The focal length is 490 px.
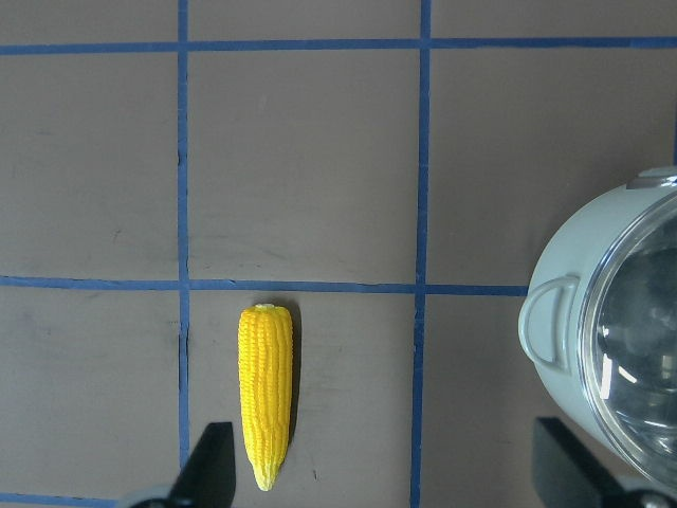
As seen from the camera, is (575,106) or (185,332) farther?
(185,332)

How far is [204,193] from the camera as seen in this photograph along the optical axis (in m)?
0.497

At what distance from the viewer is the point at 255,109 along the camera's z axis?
48.8 centimetres

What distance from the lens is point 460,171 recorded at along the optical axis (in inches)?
18.80

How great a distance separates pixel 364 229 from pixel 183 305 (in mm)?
202

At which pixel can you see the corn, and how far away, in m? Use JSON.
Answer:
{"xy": [266, 392], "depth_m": 0.457}

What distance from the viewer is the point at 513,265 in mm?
479

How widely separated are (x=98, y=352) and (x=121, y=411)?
66 mm

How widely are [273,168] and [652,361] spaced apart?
1.257 feet

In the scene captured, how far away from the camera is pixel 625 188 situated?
398mm

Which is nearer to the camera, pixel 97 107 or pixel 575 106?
pixel 575 106

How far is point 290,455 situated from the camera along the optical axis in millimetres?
508

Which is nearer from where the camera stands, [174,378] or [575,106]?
[575,106]

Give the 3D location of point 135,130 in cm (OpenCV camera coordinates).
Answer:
(-21.1, -12.5, 49.8)

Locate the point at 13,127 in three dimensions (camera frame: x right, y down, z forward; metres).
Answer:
(-0.343, -0.131, 0.506)

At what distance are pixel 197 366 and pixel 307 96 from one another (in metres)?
0.297

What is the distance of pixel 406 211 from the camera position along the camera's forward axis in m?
0.483

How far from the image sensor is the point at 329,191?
0.488m
